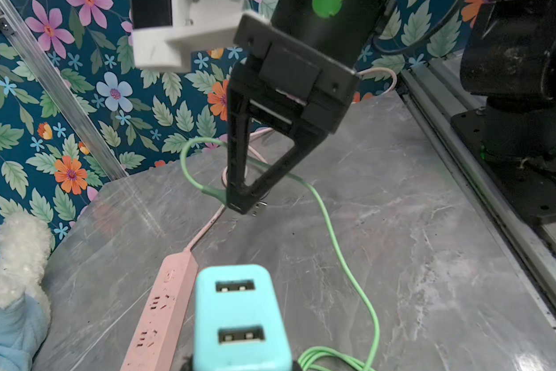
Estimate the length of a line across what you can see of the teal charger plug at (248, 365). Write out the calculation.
Real size ≈ 2.4 cm
Edge pixels: (192, 368), (291, 364)
Size in pixels = √((291 − 192)² + (368 − 364)²) = 99 px
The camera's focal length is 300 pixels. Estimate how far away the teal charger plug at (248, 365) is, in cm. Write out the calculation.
Distance from the camera = focal length × real size / size in pixels = 300 × 2.4 / 99 = 7.3 cm
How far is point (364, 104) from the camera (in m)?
0.58
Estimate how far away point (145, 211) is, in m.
0.61
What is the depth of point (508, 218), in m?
0.29
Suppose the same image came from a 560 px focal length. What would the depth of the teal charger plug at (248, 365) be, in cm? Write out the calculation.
Distance from the camera = focal length × real size / size in pixels = 560 × 2.4 / 99 = 13.6 cm
